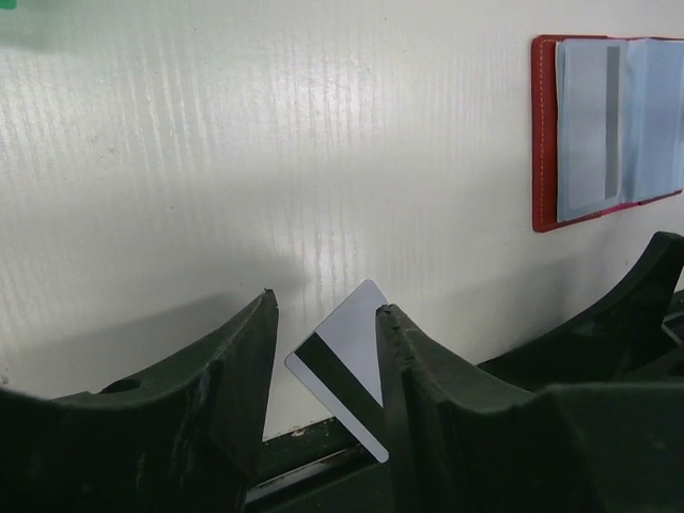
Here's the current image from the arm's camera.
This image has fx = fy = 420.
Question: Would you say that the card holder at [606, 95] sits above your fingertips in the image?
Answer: yes

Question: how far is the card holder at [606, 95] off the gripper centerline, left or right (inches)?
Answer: 6.2 inches to the right

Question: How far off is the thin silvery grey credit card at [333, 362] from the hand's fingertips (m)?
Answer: 0.048 metres

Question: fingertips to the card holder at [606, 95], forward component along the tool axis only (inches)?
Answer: 5.6 inches

